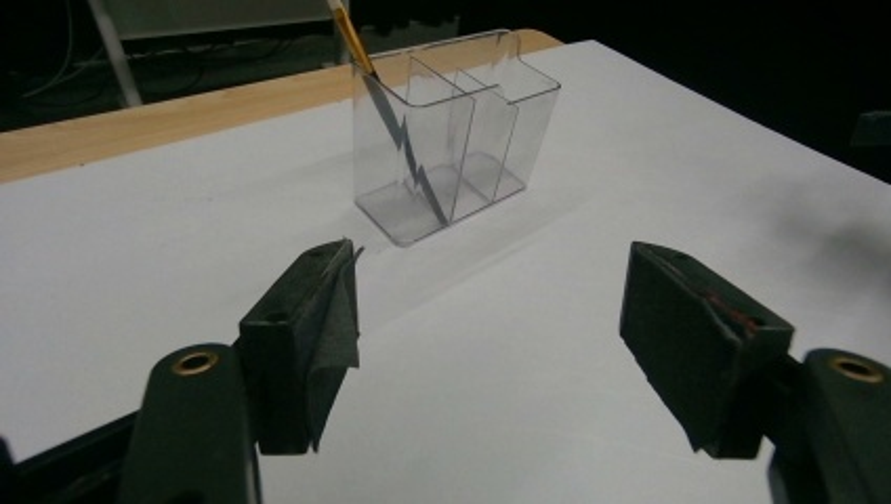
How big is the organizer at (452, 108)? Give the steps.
Physical size ≈ 13.3 cm
Edges: (353, 157), (549, 117)
Apparent size = √((549 − 353)² + (157 − 117)²) = 200 px
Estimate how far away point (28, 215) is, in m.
0.27
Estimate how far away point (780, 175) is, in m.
0.44
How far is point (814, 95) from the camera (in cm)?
67.0
